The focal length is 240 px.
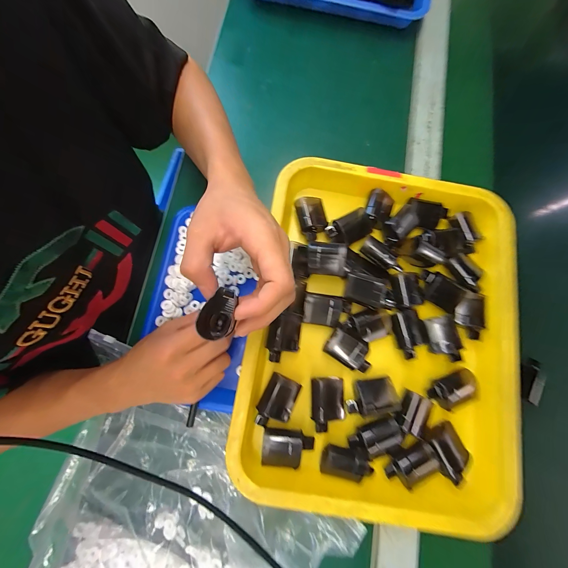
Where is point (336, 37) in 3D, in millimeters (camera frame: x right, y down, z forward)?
(93, -440, 431)

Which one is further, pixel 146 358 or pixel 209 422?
pixel 209 422

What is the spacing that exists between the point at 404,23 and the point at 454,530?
2.352ft

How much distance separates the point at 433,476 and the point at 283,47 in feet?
2.211

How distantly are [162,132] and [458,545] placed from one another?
680 mm

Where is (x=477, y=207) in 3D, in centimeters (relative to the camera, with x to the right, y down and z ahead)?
(25.2, -9.9, 31.3)

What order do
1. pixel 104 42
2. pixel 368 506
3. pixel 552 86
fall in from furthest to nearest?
pixel 552 86
pixel 368 506
pixel 104 42

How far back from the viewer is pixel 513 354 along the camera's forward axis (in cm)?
27.8

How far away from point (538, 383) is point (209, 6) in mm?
1416

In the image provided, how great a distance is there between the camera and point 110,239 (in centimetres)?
27.5

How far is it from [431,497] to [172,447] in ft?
0.934

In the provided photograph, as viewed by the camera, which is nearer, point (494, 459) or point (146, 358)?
point (146, 358)

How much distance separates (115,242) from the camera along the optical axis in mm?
281

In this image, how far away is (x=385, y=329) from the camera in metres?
0.290

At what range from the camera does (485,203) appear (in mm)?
309

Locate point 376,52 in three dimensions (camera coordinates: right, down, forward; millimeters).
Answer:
(161, -405, 422)

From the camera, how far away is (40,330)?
0.823ft

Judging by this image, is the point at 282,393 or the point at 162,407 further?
the point at 162,407

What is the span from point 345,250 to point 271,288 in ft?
0.438

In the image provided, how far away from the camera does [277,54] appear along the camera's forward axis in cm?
42.9

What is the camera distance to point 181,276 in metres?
0.312

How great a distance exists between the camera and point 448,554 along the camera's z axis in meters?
0.333

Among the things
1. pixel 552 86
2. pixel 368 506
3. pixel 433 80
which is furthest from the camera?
pixel 552 86
